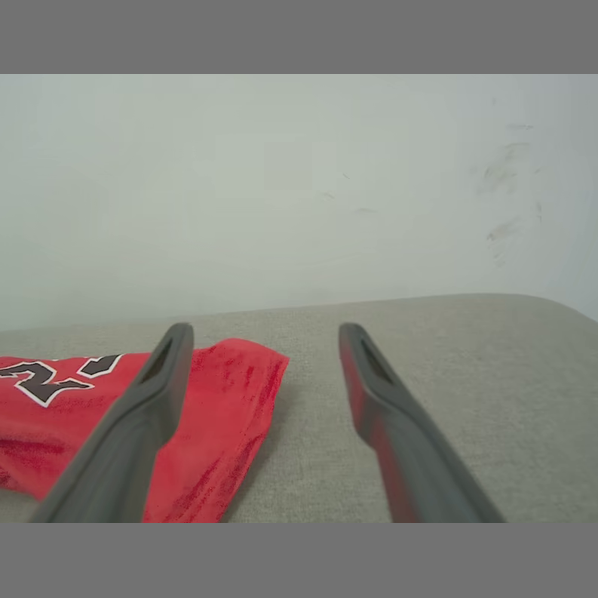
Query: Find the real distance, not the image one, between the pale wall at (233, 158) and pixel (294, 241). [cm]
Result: around 14.8cm
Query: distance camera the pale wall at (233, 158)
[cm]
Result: around 51.4cm
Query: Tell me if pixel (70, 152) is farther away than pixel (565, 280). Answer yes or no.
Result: no
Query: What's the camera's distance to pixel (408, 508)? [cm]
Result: around 6.5cm
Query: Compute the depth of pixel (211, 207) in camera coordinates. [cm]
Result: around 53.9cm
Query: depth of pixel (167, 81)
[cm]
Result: around 46.9cm
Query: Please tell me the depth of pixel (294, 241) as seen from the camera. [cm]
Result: around 57.1cm
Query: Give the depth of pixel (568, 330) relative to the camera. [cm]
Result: around 37.9cm
